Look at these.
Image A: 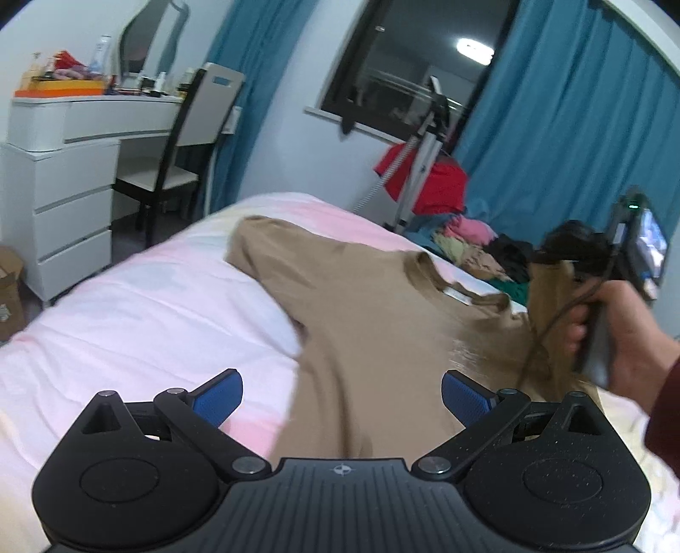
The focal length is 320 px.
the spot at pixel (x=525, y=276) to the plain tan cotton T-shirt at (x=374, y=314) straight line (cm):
122
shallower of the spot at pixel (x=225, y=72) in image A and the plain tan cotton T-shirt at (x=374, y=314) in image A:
plain tan cotton T-shirt at (x=374, y=314) in image A
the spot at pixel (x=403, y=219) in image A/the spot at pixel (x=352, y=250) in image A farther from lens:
spot at pixel (x=403, y=219) in image A
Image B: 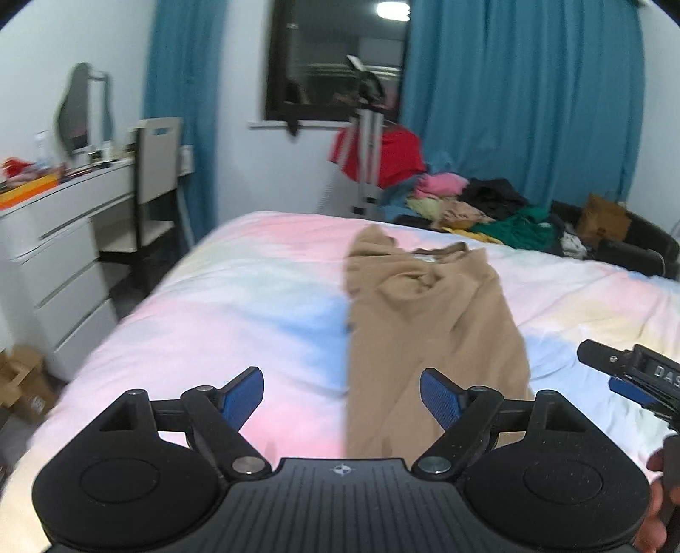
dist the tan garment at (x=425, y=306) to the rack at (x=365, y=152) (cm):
87
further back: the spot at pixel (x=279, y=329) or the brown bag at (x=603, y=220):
brown bag at (x=603, y=220)
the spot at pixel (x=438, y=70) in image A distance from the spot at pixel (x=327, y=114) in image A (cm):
70
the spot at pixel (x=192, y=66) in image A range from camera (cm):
131
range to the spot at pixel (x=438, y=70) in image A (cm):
140
